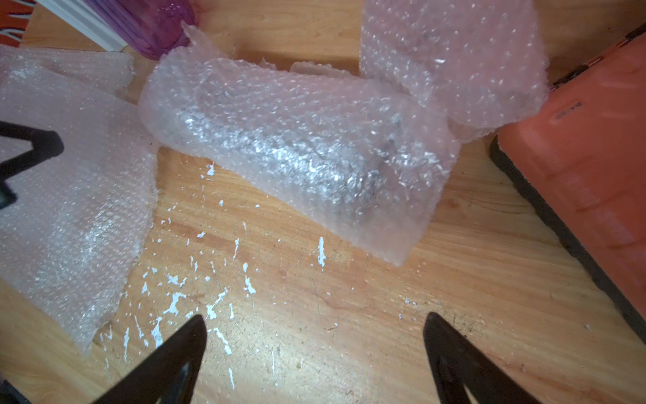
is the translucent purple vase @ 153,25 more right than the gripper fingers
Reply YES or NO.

NO

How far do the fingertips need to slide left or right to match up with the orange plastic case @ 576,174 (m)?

Right by 0.175 m

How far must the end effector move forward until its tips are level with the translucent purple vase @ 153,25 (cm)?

32.4 cm

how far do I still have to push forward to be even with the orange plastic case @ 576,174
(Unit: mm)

82 mm

